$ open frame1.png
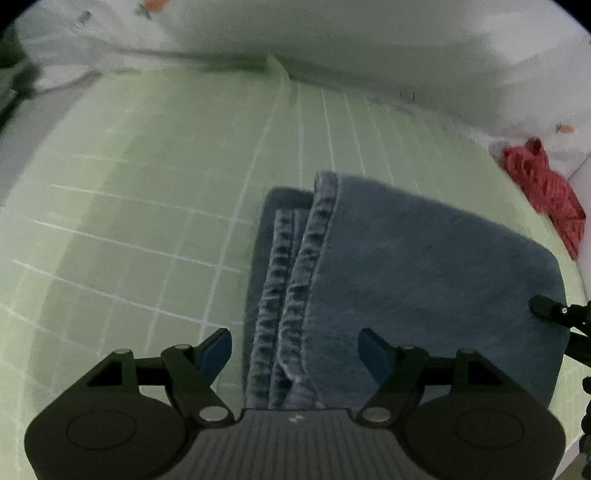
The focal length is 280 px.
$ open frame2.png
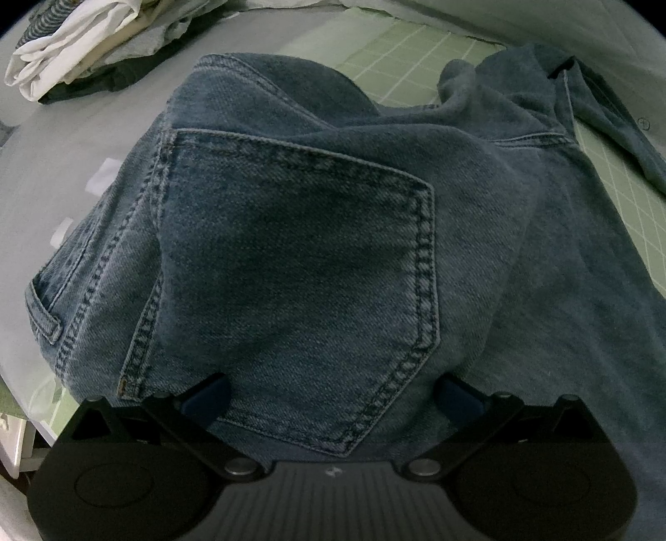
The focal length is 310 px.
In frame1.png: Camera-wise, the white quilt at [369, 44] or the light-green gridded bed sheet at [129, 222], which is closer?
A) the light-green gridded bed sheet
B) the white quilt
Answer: A
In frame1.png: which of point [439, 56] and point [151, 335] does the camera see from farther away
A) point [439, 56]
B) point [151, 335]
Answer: A
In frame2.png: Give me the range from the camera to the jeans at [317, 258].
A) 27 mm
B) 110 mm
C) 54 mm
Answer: B
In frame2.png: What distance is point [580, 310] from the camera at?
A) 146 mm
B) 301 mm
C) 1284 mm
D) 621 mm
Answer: A
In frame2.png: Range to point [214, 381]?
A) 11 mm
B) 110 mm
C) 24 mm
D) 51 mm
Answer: B
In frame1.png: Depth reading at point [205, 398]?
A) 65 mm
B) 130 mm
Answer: A
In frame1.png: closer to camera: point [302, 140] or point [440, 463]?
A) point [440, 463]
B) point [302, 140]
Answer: A
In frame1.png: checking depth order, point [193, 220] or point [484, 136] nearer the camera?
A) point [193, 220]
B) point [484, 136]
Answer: A
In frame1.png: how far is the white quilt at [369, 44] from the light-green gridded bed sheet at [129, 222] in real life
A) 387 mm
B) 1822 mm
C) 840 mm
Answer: A
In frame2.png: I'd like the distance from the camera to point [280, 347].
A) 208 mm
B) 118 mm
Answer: B
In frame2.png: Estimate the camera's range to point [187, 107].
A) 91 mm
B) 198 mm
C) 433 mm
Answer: A
